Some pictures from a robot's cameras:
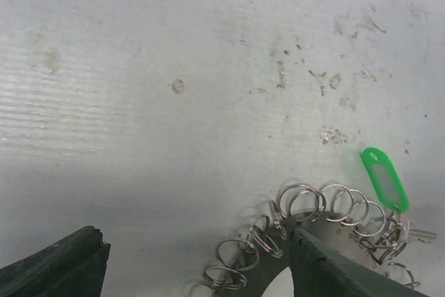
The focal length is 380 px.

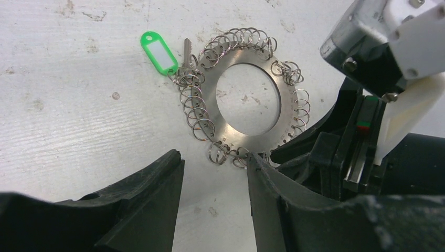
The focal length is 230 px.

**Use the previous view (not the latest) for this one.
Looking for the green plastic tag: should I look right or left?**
right

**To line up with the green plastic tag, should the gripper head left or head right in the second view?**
left

